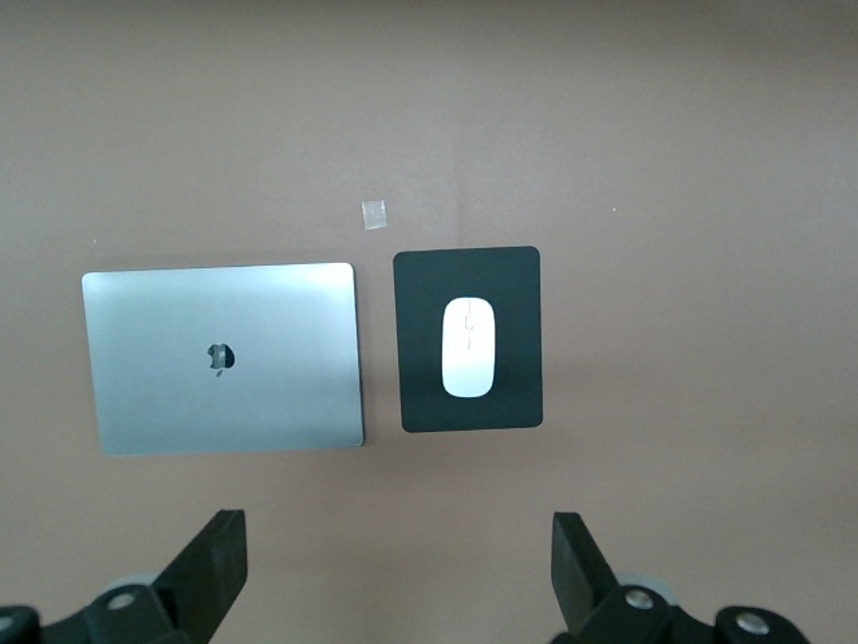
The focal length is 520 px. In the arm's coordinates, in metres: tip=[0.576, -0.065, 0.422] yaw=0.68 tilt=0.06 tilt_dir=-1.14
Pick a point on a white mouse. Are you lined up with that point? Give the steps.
White mouse: pixel (468, 348)
Spot straight below the gripper: (429, 329)
Gap right in the image: about 0.043 m
Gap up in the image: about -0.023 m
Image right, in the arm's axes = (cos(yaw), sin(yaw)) = (cos(0.68), sin(0.68)) = (0.778, 0.629)
Image up, in the arm's axes = (-sin(yaw), cos(yaw)) = (-0.629, 0.778)
Move = gap right * image right + gap up * image up = 0.043 * (0.778, 0.629) + (-0.023) * (-0.629, 0.778) = (0.048, 0.009) m
Target = tip + move = (0.576, -0.065) + (0.048, 0.009) = (0.624, -0.056) m
Length of the move = sqrt(0.048^2 + 0.009^2) = 0.049 m
Lined up (within 0.02 m)? 0.049 >= 0.02, so no
